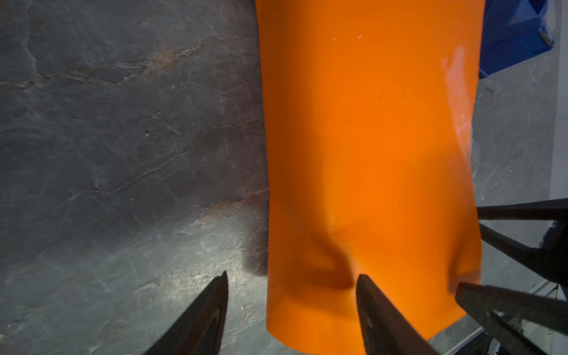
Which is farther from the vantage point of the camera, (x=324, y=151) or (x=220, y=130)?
(x=220, y=130)

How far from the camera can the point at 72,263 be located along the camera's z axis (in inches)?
4.70

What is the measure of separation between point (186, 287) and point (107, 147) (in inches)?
4.01

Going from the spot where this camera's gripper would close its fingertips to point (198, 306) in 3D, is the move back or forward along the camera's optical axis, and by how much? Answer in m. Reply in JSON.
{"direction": "back", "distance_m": 0.019}

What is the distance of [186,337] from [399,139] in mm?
123

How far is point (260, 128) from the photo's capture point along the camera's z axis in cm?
16.0

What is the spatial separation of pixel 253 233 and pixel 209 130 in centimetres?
8.2

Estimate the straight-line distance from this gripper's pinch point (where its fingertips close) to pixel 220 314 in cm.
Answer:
3.1

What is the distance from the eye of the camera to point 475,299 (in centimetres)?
11.5

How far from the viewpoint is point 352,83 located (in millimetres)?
96

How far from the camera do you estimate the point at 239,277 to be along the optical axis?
16.0 cm

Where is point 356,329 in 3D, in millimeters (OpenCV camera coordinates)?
(26, 54, 75)

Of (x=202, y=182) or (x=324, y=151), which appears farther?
(x=202, y=182)

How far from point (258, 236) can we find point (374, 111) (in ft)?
0.395

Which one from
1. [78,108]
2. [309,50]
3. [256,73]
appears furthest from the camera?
[256,73]

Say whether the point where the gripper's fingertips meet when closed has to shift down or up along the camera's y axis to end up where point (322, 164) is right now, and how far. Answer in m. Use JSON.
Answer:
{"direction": "up", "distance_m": 0.055}

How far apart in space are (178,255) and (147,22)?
0.145 metres

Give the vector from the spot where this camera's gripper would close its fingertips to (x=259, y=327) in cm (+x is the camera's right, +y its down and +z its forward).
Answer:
(-2.3, 7.0, 7.6)

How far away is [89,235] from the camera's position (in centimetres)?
12.2

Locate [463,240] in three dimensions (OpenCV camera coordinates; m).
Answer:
(0.116, 0.041, 0.132)

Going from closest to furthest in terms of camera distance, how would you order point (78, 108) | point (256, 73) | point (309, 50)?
point (309, 50), point (78, 108), point (256, 73)

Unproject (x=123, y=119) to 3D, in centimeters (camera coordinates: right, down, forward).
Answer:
(-10.3, -3.2, 12.5)

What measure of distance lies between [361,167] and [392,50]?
58 mm

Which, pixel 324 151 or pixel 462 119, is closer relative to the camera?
pixel 324 151

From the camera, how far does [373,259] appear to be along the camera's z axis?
108mm

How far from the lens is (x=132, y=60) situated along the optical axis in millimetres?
125

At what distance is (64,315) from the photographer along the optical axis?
120 mm
